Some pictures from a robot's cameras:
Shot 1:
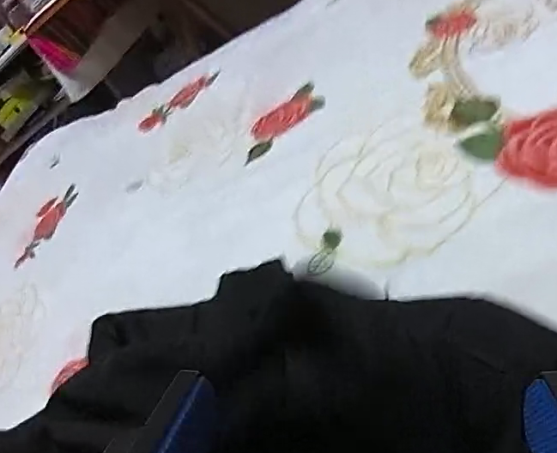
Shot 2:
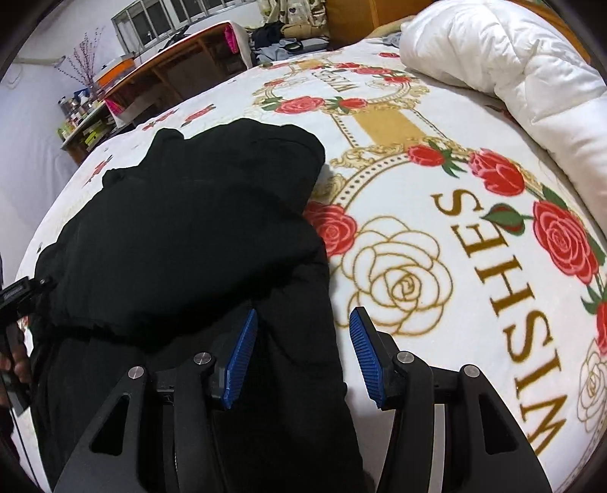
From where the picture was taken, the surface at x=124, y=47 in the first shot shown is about 147.3 centimetres away.
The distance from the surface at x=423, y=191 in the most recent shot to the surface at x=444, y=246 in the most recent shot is 6.7 centimetres.
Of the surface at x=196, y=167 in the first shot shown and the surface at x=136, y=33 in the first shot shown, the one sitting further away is the surface at x=136, y=33 in the first shot shown.
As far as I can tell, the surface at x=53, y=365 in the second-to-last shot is 56.3 centimetres from the camera.
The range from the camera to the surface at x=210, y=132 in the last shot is 25.2 centimetres.
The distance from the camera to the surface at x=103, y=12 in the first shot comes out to 140.0 centimetres.
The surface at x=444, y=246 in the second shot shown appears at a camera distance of 16.6 centimetres.
